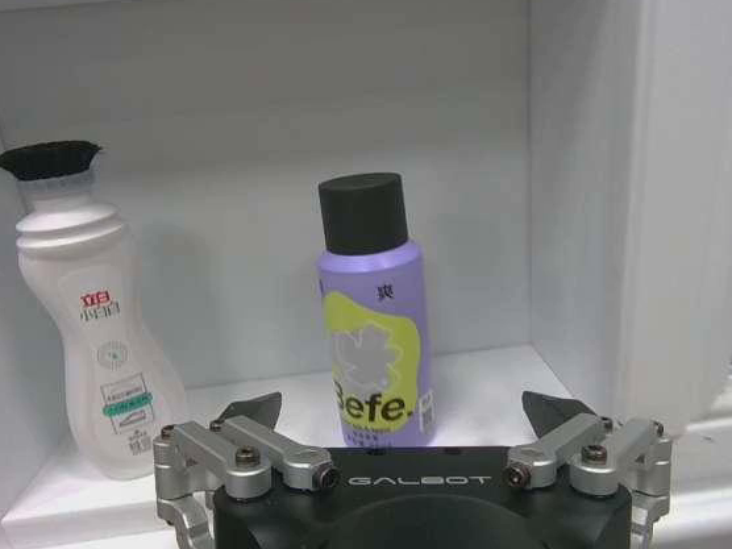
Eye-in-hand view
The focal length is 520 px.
Which one is farther, camera-wise: the spot at (x=127, y=321) or the spot at (x=282, y=244)? Answer in a sentence.
That would be the spot at (x=282, y=244).
What's the z-distance of the purple black-capped shampoo bottle at pixel (x=377, y=312) from the camera, in cm? Answer in a sentence.
It's 20.4 centimetres away.
How much more distant from the viewpoint is the spot at (x=360, y=167) than the spot at (x=350, y=411), in cm? Tell me briefly.
Roughly 5.0 centimetres farther from the camera.
In this photo, does the spot at (x=420, y=186) lie less than 10 centimetres from the point the shot was taken from? Write 1 for yes and 0 for no.
0
I'm checking: the spot at (x=188, y=273) further than 12 centimetres from the camera? Write 1 for yes and 0 for no.
1
